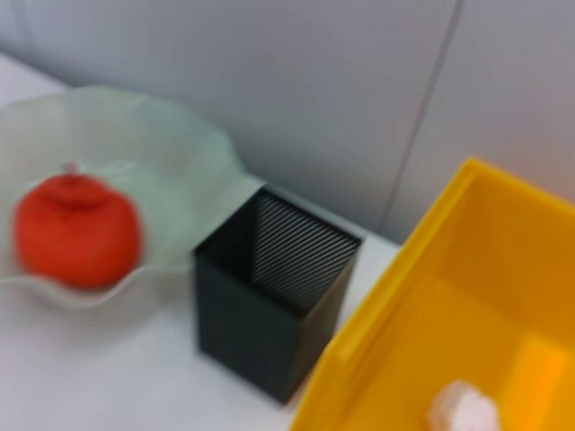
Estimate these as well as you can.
Input: Please report the distance between the lens and the spot at pixel [97, 56].
A: 1138 millimeters B: 242 millimeters C: 525 millimeters
Output: C: 525 millimeters
Input: Work out how far the spot at pixel [22, 237] is from the spot at pixel [22, 411].
A: 52 millimeters B: 226 millimeters C: 109 millimeters D: 472 millimeters
Output: C: 109 millimeters
Input: How far is the spot at pixel [152, 17] to the spot at pixel [256, 97]?
A: 27 millimeters B: 219 millimeters C: 54 millimeters D: 109 millimeters
Output: D: 109 millimeters
Input: Need to know the nearer one: the spot at pixel [152, 17] or the spot at pixel [22, 411].
A: the spot at pixel [22, 411] B: the spot at pixel [152, 17]
Output: A: the spot at pixel [22, 411]
Input: Depth of the spot at pixel [199, 14] from the viewer?
A: 438 millimeters B: 240 millimeters
Output: A: 438 millimeters
Input: Distance of the spot at pixel [282, 103] from the lens?
A: 2161 millimeters B: 464 millimeters C: 1001 millimeters D: 215 millimeters
Output: B: 464 millimeters
Input: The spot at pixel [256, 97] further away than the spot at pixel [22, 237]?
A: No B: Yes
Output: B: Yes
Input: What is the true 3D distance from the spot at pixel [97, 56] to the spot at pixel [282, 103]?
A: 197 millimeters B: 1251 millimeters C: 365 millimeters D: 675 millimeters
Output: A: 197 millimeters
